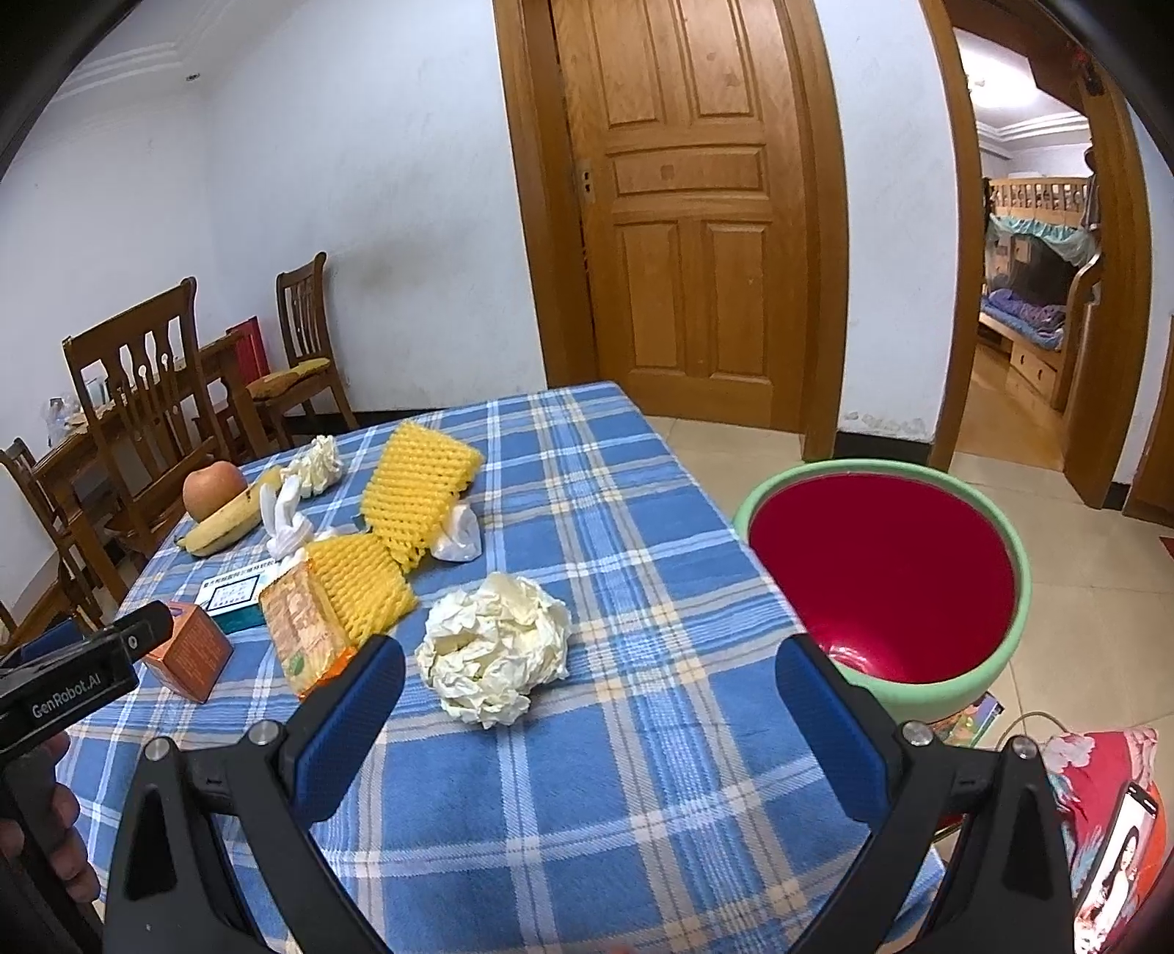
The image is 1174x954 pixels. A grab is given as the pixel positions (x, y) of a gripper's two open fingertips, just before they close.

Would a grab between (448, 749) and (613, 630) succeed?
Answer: No

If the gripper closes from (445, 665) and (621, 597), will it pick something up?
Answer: No

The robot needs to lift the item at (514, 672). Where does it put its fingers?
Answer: [[398, 682], [596, 633]]

